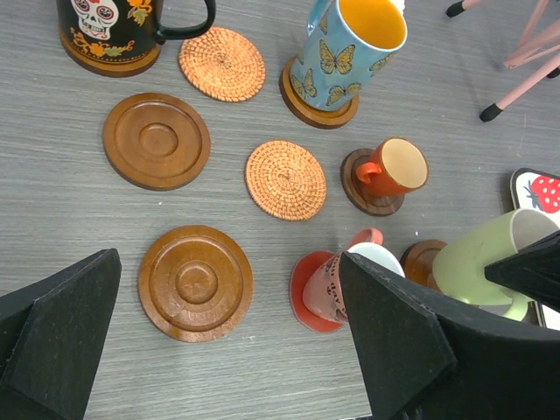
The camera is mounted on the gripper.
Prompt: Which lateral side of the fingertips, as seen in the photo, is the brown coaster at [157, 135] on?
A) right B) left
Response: B)

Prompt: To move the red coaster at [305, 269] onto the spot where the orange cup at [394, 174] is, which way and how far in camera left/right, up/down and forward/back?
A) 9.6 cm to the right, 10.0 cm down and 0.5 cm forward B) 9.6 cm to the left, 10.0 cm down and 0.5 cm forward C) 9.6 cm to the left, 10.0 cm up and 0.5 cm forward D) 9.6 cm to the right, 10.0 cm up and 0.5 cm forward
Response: D)

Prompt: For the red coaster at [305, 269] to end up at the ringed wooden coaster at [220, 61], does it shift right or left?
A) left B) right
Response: A)

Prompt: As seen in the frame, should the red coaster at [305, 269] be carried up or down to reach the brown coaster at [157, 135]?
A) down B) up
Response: B)

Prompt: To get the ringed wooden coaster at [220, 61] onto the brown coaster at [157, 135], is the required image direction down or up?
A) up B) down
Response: B)

